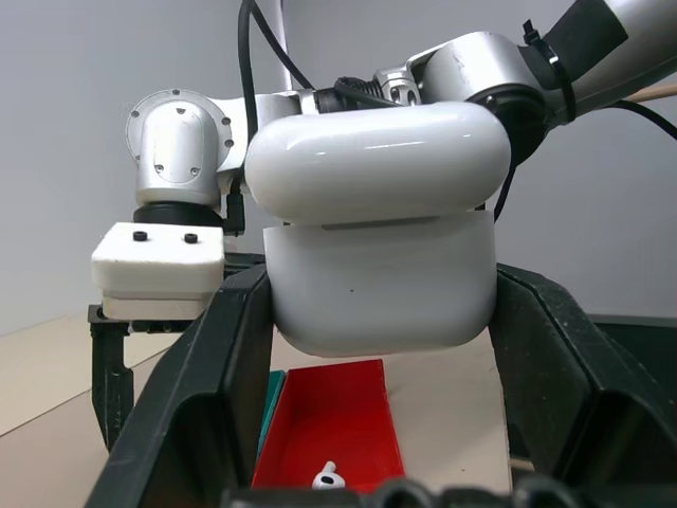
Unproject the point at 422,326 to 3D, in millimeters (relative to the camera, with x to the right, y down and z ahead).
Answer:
(17, 14, 86)

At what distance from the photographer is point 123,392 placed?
230mm

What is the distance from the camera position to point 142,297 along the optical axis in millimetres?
166

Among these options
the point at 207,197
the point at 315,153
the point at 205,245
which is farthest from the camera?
the point at 207,197

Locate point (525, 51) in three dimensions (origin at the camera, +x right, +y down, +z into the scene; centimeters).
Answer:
(12.1, -13.3, 26.6)

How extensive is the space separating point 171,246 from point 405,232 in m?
0.117

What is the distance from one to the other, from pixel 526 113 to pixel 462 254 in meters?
0.213

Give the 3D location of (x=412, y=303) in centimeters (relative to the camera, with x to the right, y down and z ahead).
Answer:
(1.5, 1.0, 8.7)

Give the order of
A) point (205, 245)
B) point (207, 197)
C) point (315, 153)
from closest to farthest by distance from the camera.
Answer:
1. point (315, 153)
2. point (205, 245)
3. point (207, 197)

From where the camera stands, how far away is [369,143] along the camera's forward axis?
0.074 meters

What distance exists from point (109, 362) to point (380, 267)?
195mm

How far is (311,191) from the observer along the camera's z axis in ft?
0.251

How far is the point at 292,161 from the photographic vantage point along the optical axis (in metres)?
0.075

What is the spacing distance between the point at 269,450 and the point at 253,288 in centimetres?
17.9

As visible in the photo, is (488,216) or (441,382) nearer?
(488,216)

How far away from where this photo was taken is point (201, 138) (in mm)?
252

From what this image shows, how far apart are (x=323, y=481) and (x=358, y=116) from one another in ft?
0.668

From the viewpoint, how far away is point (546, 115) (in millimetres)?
266

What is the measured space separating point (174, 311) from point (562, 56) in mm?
270

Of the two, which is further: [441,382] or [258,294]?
[441,382]

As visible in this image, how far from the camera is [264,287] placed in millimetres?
89

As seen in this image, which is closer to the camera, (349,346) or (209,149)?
(349,346)

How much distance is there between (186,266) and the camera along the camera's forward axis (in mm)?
162
